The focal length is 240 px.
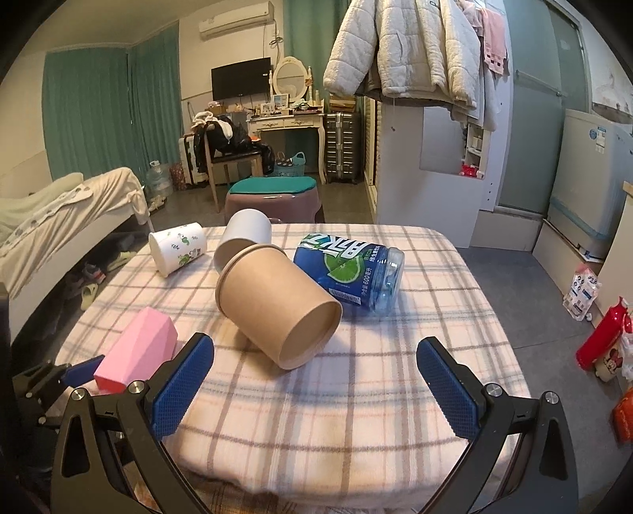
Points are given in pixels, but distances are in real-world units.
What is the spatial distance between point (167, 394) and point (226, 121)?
6.835 feet

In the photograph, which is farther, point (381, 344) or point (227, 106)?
point (227, 106)

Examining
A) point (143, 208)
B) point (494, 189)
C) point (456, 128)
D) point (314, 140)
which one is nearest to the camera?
point (456, 128)

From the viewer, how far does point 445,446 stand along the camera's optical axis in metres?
0.130

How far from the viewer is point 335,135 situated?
202.8cm

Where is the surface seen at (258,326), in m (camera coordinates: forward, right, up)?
(0.180, -0.044, -0.047)

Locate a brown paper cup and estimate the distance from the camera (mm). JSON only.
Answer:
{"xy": [277, 305], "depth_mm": 177}

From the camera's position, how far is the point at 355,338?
0.763 ft

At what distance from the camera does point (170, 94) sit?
7.246 feet

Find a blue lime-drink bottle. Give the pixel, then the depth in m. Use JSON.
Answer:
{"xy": [350, 273], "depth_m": 0.233}

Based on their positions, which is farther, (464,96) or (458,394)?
(464,96)

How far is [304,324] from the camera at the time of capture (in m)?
0.174

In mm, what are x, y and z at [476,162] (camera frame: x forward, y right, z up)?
(1078, 914, 588)

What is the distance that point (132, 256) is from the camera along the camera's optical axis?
131.2 cm

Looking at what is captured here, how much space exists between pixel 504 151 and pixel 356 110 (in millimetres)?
1473

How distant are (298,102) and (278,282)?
8.127ft

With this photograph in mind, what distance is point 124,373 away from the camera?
0.129 m

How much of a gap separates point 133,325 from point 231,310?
0.101 metres

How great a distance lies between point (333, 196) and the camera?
203.2 cm
